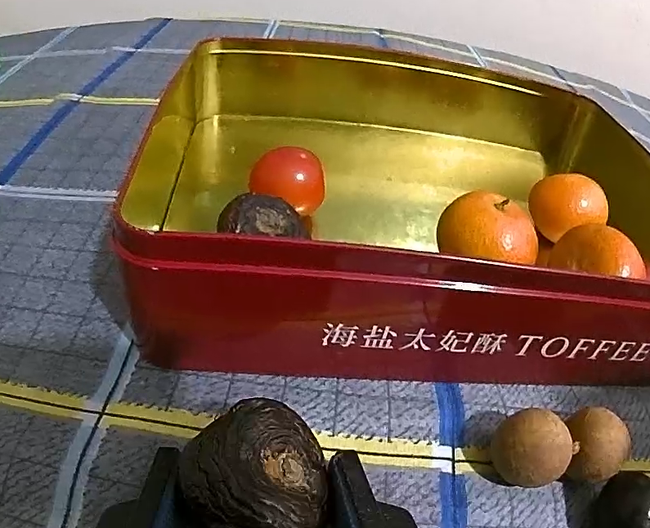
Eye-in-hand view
Is the point at (585, 285) further away from the camera than the point at (179, 220)? Reply YES or NO.
NO
How far does the camera sit from the point at (573, 147)? Give it in centimetres. Just the number.
28.7
does the point at (286, 354) exceed 20 centimeters in distance from the camera
Reply YES or NO.
NO
Quick one: depth of the point at (146, 257)? Give it in centimetres. Just the number.
12.0
Quick one: depth of the point at (355, 432)? Give it in centimetres. Just the number.
13.9
From this vantage point, how far off is the point at (386, 476)? Give it in centimetres. Just the number.
12.9
